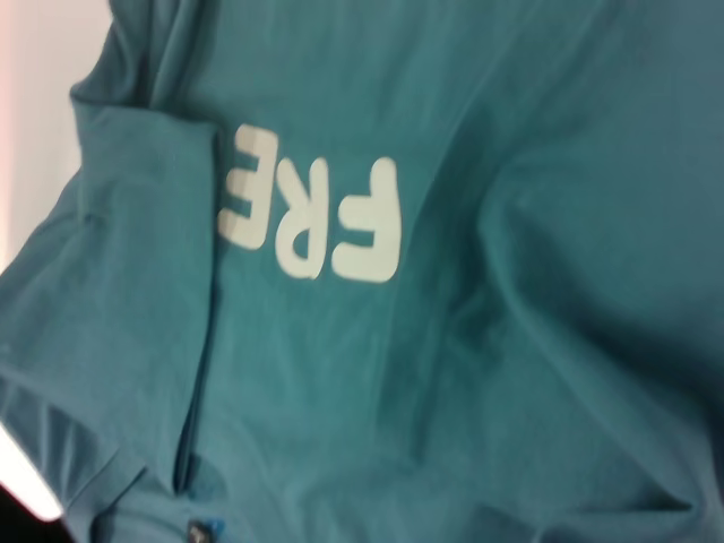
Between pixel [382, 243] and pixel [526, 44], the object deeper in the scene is pixel [382, 243].
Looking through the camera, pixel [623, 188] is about 8 in away.
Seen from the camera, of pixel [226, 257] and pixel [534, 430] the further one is pixel [226, 257].
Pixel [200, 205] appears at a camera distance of 12 in.
